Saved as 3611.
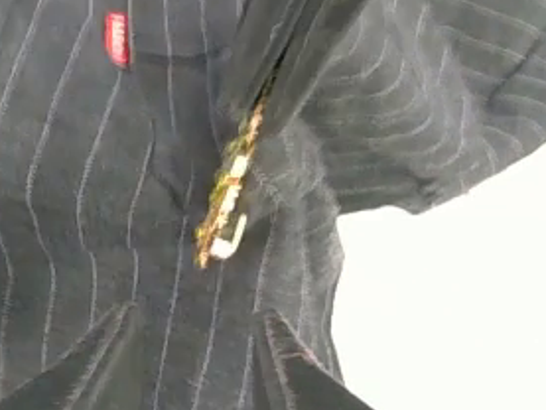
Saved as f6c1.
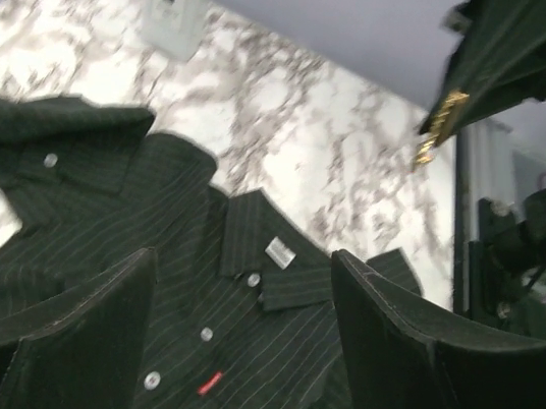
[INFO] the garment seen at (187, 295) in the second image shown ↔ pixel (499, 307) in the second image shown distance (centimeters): 42.7
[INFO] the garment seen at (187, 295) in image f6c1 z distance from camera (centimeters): 39.7
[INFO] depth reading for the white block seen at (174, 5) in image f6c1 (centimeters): 50.2
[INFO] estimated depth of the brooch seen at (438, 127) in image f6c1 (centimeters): 21.1
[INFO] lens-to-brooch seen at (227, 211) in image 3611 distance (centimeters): 15.1
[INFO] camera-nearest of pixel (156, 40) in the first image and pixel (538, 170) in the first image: pixel (156, 40) in the first image
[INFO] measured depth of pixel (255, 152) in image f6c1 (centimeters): 54.3
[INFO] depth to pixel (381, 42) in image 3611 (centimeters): 24.7
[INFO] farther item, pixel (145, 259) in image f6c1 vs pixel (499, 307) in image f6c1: pixel (499, 307) in image f6c1
